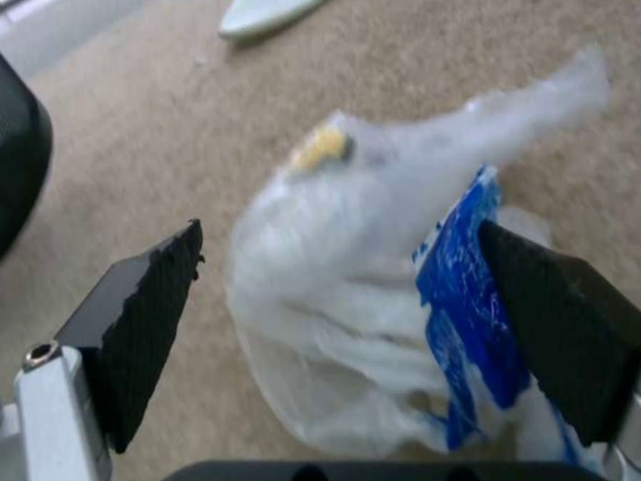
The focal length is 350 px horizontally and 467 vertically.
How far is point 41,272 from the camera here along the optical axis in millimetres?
297

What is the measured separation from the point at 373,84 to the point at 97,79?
624 mm

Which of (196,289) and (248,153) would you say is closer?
(196,289)

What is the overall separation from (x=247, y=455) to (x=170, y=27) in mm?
754

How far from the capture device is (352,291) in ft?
0.47

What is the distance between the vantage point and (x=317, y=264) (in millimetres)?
142

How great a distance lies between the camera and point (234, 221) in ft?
0.81

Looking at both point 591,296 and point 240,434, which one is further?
point 240,434

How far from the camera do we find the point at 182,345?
0.643 ft

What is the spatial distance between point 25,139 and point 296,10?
33.2 cm

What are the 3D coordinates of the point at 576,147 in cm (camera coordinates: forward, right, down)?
(18.6, 13.9, -3.8)

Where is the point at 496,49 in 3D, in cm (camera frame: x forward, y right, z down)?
(26.5, 13.7, -11.2)

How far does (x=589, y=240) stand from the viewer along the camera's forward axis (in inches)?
6.07

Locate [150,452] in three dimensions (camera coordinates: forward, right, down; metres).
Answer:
(0.163, -0.082, 0.077)

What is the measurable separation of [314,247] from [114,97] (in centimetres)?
54.8

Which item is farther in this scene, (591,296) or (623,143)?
(623,143)

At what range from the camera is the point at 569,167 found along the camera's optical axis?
0.18 m

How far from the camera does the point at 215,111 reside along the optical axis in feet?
1.23

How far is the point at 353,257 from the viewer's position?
0.14 meters

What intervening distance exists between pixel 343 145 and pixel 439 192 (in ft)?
0.15

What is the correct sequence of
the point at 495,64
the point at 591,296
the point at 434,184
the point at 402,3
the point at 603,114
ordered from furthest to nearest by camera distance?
1. the point at 402,3
2. the point at 495,64
3. the point at 603,114
4. the point at 434,184
5. the point at 591,296

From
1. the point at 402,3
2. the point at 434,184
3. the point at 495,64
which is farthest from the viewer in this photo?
the point at 402,3

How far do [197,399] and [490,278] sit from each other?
0.14 meters
